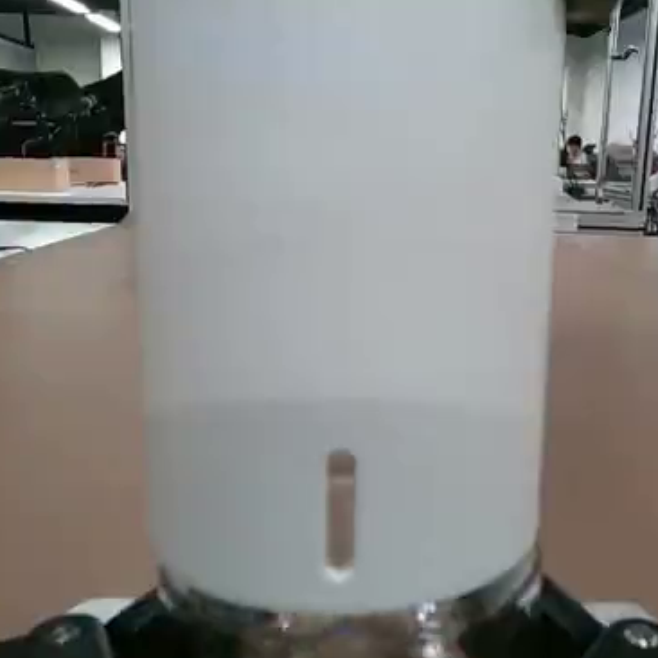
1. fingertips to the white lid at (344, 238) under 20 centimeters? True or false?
True.
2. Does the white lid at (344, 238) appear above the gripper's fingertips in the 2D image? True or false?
True.
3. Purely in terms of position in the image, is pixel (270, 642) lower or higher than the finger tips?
Lower.
